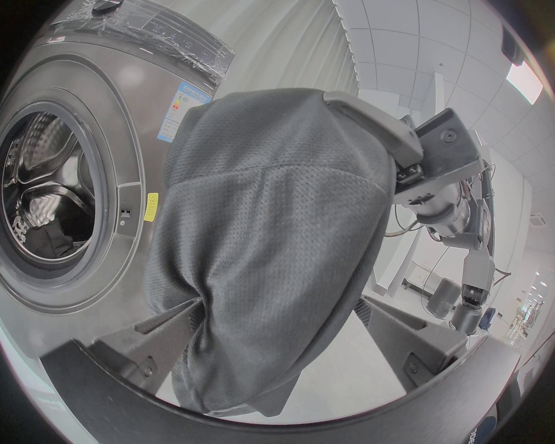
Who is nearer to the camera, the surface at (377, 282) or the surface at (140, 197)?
the surface at (140, 197)
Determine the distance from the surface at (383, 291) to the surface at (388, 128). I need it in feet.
approx. 5.8 feet
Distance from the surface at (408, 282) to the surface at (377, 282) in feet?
approx. 3.3 feet
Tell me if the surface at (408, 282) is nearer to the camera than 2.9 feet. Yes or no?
no
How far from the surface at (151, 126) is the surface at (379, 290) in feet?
approx. 6.3 feet
